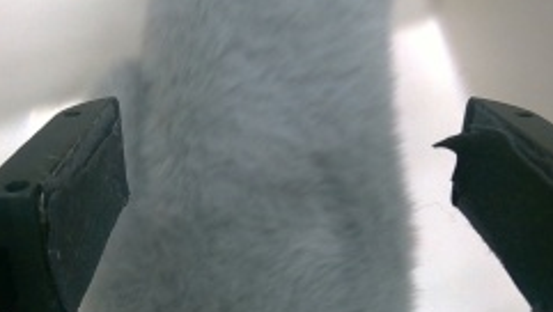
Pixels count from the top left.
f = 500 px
Prompt: Is distance camera to pixel 437,258 smaller than 100 mm? (yes/no)
Response: No.

Prompt: depth from camera for pixel 480,60
Response: Relative to the camera, pixel 480,60 sits at a depth of 227 mm.

Prompt: Depth estimate for pixel 432,285, please.
Response: Pixel 432,285 has a depth from the camera of 202 mm.

Prompt: the depth at pixel 74,40?
Response: From the viewpoint of this photo, pixel 74,40 is 194 mm away.

Prompt: What's the z-distance of pixel 60,28 from the camera?
Response: The scene depth at pixel 60,28 is 193 mm.

Prompt: closer to camera: pixel 414,292 or pixel 395,28?
Response: Weighing pixel 414,292 against pixel 395,28 for camera distance, the nearer is pixel 414,292.

